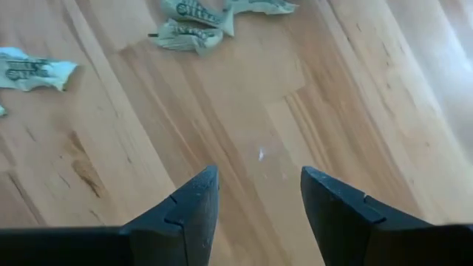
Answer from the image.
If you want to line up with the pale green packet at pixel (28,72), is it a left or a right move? left
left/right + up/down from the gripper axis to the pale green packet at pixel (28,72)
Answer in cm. left by 16.1 cm; up by 3.7 cm
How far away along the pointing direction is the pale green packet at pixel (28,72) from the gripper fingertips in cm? 7.6 cm
